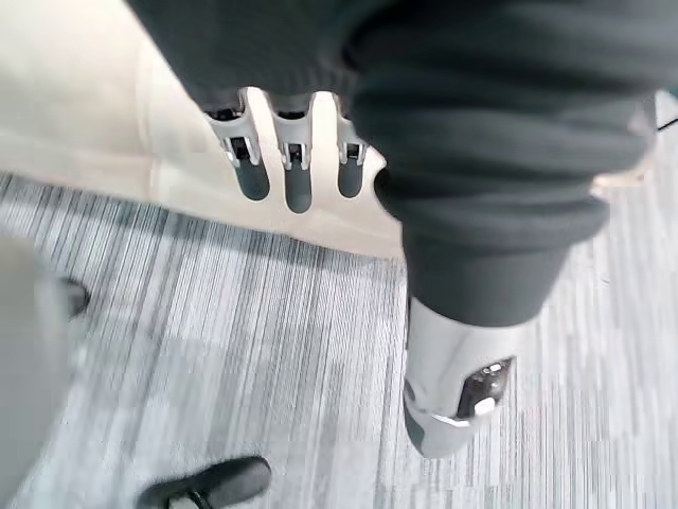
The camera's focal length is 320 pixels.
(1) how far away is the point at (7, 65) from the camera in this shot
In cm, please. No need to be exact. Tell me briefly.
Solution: From the lens, the point at (7, 65) is about 18 cm away.
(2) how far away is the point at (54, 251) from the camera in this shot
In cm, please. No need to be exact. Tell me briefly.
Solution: From the lens, the point at (54, 251) is about 48 cm away.
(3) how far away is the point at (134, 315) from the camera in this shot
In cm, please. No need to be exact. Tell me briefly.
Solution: From the lens, the point at (134, 315) is about 51 cm away.
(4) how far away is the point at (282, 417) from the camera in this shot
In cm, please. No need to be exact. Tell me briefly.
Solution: From the lens, the point at (282, 417) is about 57 cm away.
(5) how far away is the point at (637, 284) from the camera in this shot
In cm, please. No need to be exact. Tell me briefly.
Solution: From the lens, the point at (637, 284) is about 125 cm away.
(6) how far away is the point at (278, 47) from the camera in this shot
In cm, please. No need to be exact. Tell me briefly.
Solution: From the lens, the point at (278, 47) is about 6 cm away.
